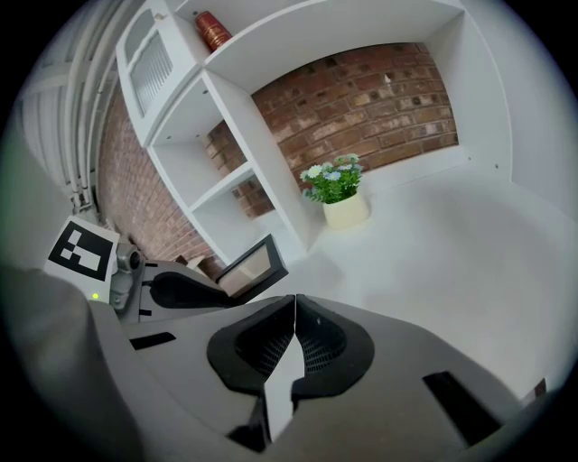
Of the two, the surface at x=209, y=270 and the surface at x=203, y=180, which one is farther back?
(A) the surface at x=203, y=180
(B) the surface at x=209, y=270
B

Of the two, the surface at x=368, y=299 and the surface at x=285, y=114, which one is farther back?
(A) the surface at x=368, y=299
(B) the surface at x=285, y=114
B

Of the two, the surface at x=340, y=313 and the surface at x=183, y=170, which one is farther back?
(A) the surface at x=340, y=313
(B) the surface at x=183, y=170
B

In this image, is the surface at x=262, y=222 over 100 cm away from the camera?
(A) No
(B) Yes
A

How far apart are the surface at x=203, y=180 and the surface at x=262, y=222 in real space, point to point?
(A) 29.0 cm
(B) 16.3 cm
A

